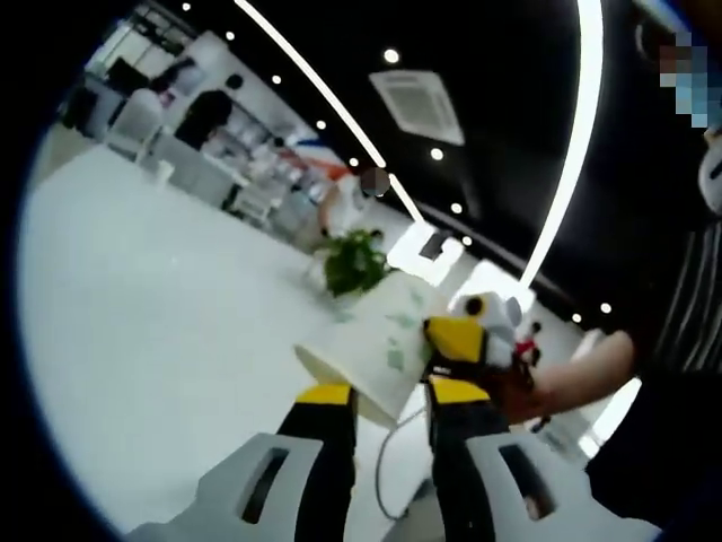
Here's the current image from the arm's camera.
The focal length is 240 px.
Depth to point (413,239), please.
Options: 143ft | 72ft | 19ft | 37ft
19ft
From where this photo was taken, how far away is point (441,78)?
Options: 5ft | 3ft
5ft
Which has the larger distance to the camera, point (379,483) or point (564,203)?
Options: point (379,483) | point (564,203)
point (564,203)
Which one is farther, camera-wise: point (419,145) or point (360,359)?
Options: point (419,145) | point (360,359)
point (419,145)
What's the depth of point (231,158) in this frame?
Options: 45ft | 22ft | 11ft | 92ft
11ft
